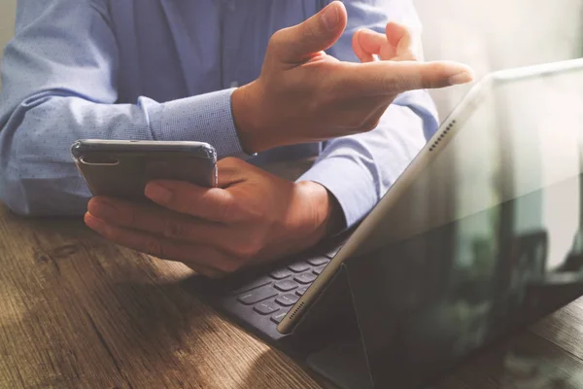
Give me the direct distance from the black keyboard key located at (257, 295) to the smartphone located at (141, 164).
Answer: Approximately 10.8 cm
